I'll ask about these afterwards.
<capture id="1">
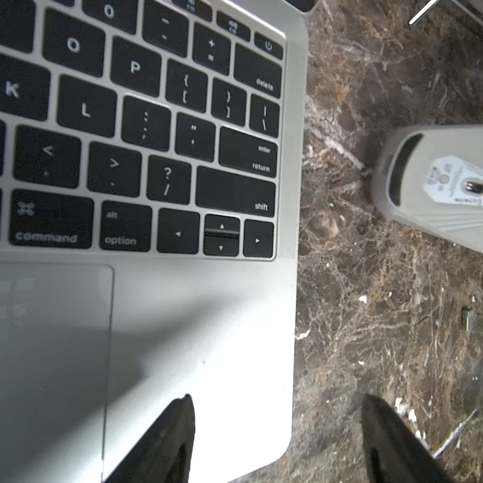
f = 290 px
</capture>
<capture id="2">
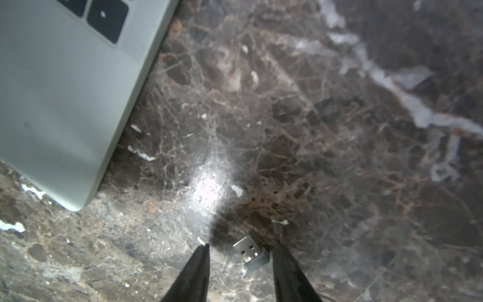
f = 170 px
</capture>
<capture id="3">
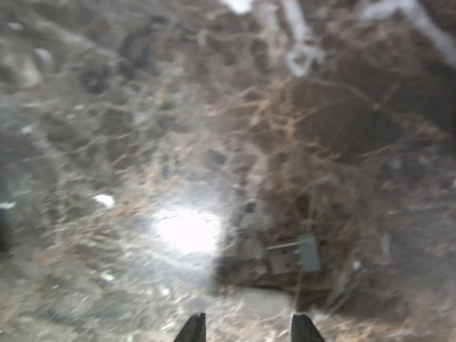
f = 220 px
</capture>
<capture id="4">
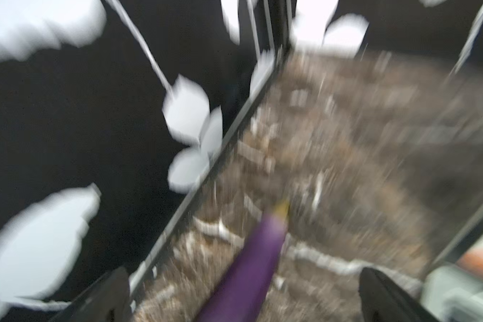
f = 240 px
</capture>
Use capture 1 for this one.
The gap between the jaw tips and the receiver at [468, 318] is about 266mm.
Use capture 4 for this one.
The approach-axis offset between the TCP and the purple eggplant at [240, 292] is 79mm.
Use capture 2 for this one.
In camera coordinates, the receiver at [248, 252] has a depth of 101mm.
